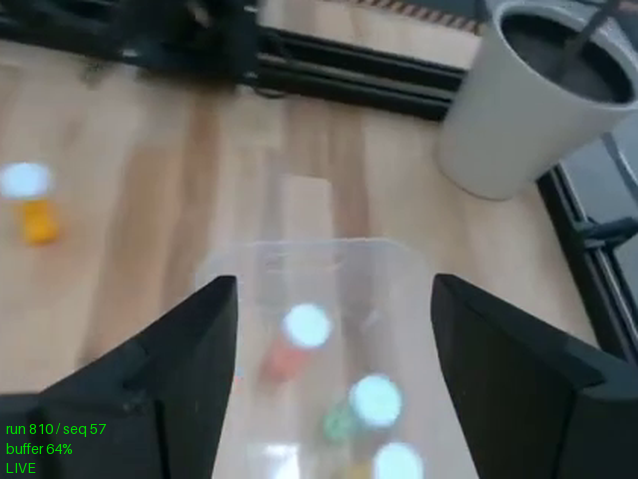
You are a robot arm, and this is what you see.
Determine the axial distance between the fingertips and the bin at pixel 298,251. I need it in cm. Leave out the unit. 25.7
